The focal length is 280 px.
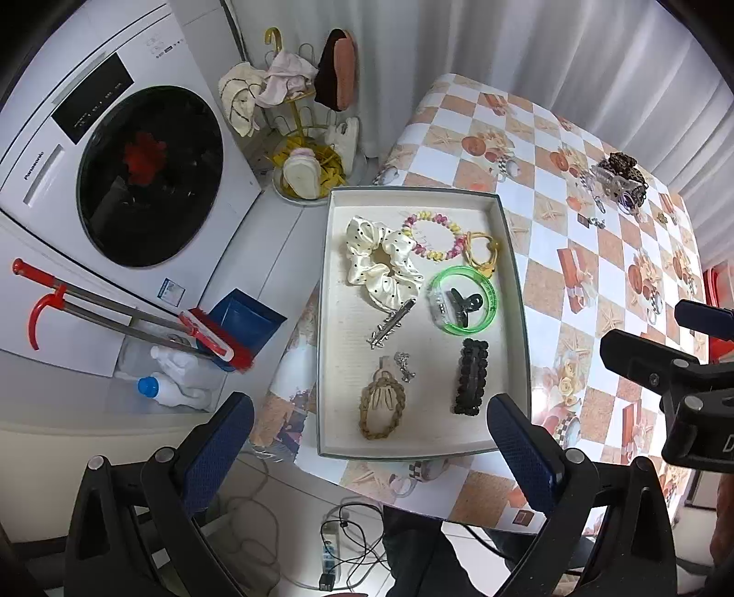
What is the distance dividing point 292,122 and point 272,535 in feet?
5.260

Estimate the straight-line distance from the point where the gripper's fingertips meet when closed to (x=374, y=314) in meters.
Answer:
0.176

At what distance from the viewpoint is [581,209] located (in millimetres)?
348

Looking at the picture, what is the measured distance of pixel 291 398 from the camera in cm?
28.8

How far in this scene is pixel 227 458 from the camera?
82 mm

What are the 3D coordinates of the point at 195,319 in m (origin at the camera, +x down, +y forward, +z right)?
(0.017, 0.748, -0.535)

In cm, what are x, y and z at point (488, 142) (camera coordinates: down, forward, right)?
(-28.8, 38.4, 19.9)

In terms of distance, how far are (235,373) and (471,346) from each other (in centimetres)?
81.1

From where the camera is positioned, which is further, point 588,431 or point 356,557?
point 356,557

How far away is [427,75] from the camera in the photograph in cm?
62.7

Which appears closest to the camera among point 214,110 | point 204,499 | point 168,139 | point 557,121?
point 204,499

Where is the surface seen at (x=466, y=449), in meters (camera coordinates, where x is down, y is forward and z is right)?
(0.134, 0.245, 0.095)

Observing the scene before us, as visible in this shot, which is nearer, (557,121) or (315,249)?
(557,121)

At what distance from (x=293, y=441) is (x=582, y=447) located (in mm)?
353

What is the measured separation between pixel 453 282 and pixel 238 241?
3.080ft

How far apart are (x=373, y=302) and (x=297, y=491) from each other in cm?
76.2

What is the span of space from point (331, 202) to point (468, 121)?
1.036ft

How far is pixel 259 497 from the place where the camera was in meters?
0.742

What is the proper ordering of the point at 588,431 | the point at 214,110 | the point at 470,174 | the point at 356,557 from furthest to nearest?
the point at 356,557
the point at 214,110
the point at 470,174
the point at 588,431

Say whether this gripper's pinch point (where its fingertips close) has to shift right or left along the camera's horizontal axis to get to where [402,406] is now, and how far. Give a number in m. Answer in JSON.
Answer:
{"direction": "right", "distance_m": 0.032}

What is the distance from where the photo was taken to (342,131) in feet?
2.773

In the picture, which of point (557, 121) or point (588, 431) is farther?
point (557, 121)

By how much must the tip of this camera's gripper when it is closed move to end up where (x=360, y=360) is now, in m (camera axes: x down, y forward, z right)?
(0.014, 0.160, -0.010)

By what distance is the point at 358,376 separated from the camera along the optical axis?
28.6 cm

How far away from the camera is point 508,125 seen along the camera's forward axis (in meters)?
0.403

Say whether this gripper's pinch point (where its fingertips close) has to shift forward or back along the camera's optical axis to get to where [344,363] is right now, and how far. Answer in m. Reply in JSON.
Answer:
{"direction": "forward", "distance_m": 0.160}

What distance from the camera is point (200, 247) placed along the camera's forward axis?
0.801m
